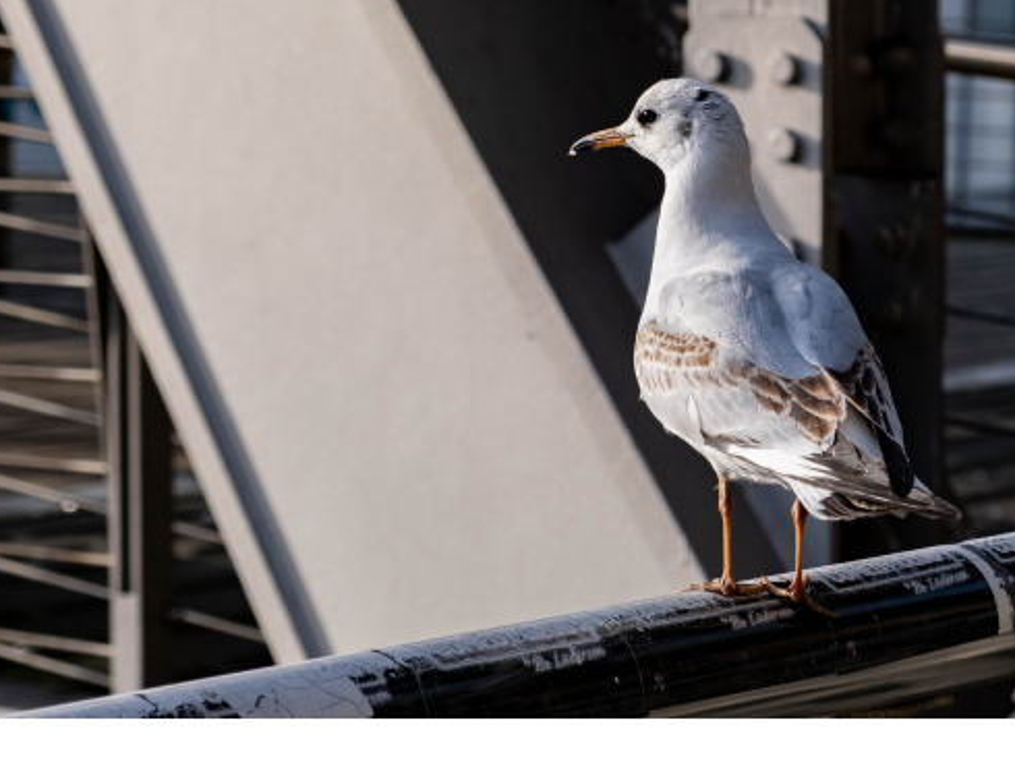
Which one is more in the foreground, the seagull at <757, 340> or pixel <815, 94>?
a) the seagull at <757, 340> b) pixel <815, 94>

a) the seagull at <757, 340>

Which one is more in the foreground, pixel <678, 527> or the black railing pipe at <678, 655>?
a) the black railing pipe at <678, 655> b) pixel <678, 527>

a) the black railing pipe at <678, 655>

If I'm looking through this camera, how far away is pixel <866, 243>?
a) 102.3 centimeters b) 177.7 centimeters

b) 177.7 centimeters

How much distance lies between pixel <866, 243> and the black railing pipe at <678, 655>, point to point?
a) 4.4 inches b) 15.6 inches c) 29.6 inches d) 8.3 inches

c) 29.6 inches

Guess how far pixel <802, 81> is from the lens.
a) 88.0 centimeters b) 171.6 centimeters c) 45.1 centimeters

b) 171.6 centimeters

